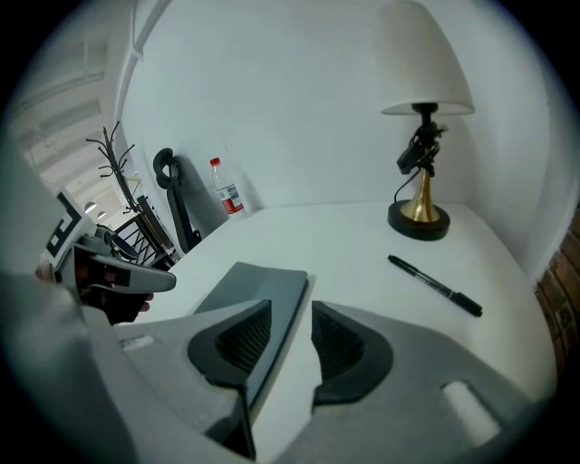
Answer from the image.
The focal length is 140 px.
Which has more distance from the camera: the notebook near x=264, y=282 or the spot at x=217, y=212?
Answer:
The spot at x=217, y=212
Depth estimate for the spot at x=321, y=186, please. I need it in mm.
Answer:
392 mm
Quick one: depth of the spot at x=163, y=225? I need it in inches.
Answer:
54.6 in
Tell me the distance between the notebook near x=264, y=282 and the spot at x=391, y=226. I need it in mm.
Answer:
268 mm
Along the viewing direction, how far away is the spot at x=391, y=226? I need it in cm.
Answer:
24.5 cm
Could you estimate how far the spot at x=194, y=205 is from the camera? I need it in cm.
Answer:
75.3 cm
